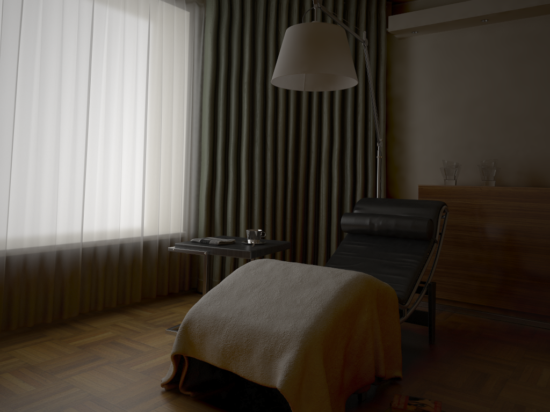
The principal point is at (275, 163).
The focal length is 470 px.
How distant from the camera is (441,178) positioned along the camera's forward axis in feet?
12.7

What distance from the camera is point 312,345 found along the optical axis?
1.65 metres

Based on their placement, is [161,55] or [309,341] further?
[161,55]

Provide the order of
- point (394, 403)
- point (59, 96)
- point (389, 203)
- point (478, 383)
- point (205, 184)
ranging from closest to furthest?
1. point (394, 403)
2. point (478, 383)
3. point (59, 96)
4. point (389, 203)
5. point (205, 184)

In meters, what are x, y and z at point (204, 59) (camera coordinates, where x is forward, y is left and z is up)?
(3.82, 0.57, 0.84)

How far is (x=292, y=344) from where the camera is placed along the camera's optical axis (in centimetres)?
165

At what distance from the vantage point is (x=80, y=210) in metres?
2.93

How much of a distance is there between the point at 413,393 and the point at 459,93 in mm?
2526

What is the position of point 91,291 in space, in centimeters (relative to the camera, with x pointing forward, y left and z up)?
(302, 117, -82)

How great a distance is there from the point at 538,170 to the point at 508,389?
1.89m

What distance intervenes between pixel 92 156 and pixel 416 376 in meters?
2.25

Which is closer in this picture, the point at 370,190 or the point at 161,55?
the point at 161,55

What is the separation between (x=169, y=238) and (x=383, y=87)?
2115mm

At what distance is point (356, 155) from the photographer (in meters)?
3.92

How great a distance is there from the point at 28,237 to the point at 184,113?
57.0 inches

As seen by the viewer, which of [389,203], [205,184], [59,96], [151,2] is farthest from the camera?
[205,184]

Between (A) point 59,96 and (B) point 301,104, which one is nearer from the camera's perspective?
(A) point 59,96

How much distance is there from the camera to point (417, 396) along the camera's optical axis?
2.00 m

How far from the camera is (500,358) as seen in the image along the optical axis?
247 centimetres

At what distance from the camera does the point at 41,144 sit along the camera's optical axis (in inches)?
108

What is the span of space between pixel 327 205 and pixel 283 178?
435mm

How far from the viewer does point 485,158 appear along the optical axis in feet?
12.1

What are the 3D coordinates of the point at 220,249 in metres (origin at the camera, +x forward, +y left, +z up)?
(2.63, 0.30, -0.48)
